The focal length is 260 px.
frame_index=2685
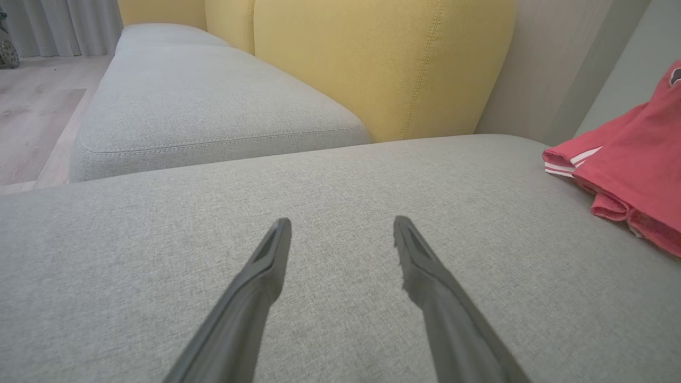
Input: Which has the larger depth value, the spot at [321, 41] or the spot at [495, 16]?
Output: The spot at [321, 41]
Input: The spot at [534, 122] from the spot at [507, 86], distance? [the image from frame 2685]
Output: Approximately 114 mm
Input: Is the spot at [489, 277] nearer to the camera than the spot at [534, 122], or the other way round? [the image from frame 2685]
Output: The spot at [489, 277]
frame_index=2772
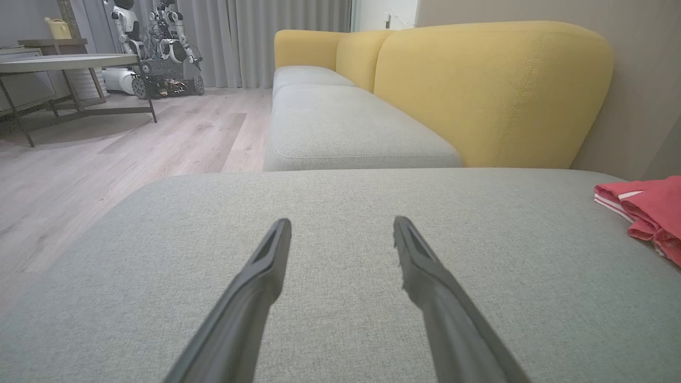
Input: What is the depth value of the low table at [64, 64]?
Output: Approximately 1344 mm
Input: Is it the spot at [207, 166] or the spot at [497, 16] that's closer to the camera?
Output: The spot at [497, 16]
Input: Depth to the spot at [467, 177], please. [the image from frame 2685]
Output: Approximately 311 mm
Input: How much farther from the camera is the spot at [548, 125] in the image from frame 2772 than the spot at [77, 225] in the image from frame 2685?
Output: 474 mm
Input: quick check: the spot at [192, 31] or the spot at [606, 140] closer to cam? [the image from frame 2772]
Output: The spot at [606, 140]
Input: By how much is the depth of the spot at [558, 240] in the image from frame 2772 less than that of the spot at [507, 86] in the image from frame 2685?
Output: 334 mm
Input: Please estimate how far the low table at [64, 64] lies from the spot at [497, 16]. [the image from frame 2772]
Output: Approximately 2194 mm
